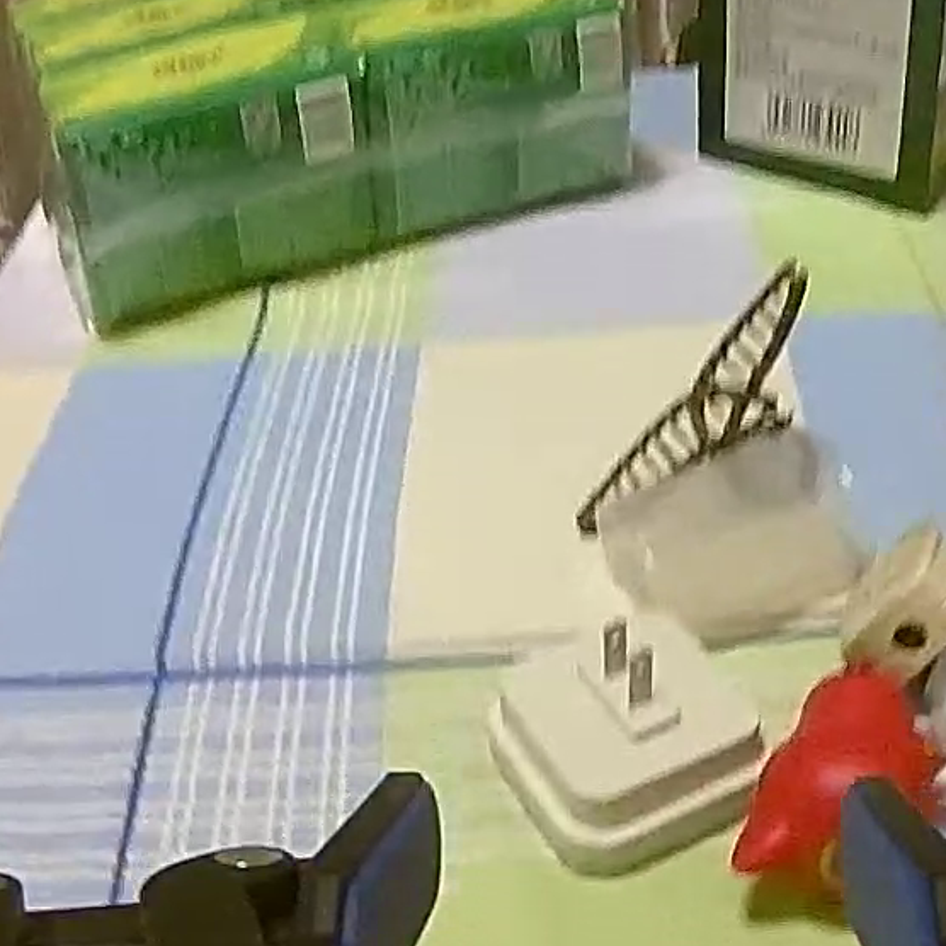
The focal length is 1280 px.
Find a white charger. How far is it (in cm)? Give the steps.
Location: (625, 742)
Edge pixels: (516, 795), (733, 687)
Apparent span = √((733 - 516)² + (795 - 687)²) = 242 px
Actual span ≈ 6.3 cm
Distance = focal length × actual span / apparent span = 1280 × 6.3 / 242 = 33.3 cm
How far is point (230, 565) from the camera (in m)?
0.406
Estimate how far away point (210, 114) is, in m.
0.474
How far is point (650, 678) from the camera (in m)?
0.321
